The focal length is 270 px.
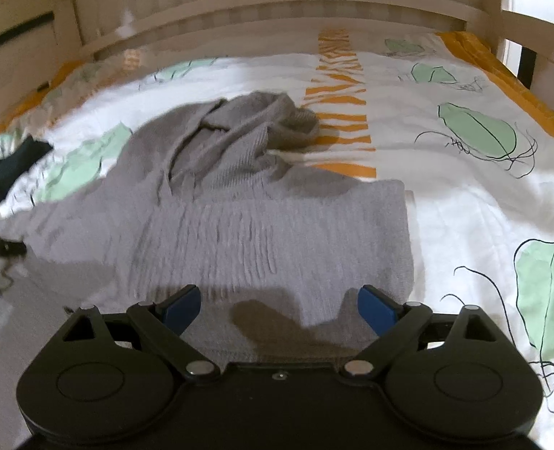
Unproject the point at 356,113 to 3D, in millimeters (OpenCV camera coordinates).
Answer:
(103, -146, 318)

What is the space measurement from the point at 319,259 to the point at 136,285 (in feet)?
0.44

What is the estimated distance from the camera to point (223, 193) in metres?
0.23

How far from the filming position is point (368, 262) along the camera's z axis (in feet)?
0.53

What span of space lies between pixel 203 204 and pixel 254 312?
0.11 meters

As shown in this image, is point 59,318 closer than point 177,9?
Yes

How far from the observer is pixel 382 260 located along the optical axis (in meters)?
0.16

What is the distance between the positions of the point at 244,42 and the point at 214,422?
90.5 cm

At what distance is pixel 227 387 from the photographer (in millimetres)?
50

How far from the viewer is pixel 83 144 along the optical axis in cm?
43.2

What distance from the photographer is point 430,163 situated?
0.23 metres

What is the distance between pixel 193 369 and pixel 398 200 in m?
0.18

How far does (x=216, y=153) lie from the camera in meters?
0.25

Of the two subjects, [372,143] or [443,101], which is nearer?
[372,143]

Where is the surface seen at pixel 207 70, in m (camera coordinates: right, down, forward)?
(-0.161, -0.354, 0.529)

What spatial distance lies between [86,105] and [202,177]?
28.39 inches

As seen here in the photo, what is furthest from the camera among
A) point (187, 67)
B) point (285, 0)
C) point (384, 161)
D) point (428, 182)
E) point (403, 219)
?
point (285, 0)

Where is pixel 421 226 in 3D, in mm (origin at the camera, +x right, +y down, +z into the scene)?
(108, 1, 182)

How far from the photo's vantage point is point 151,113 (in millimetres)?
447

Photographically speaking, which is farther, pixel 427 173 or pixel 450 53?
pixel 450 53

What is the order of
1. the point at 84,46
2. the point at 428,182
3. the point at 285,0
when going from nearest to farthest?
the point at 428,182 → the point at 285,0 → the point at 84,46

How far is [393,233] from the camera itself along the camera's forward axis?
0.17 m

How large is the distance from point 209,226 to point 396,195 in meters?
0.15
